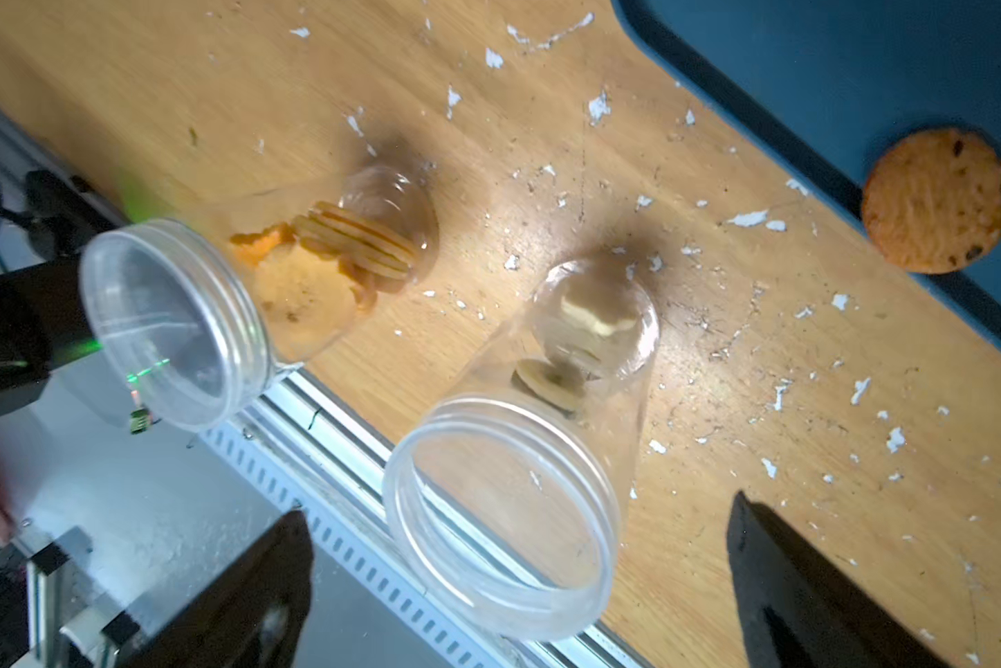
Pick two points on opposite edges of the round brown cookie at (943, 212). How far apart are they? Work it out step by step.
Physical size ≈ 4.2 cm
Opposite edges: (900, 141), (972, 261)
Apparent size = √((972 - 900)² + (261 - 141)²) = 140 px
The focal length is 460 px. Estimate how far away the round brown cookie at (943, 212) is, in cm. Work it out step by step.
Distance = focal length × physical size / apparent size = 460 × 4.2 / 140 = 13.8 cm
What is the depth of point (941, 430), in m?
0.181
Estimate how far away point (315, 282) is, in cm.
17.2
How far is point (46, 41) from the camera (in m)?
0.296
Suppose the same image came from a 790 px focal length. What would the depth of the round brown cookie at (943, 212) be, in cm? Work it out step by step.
Distance = focal length × physical size / apparent size = 790 × 4.2 / 140 = 23.7 cm
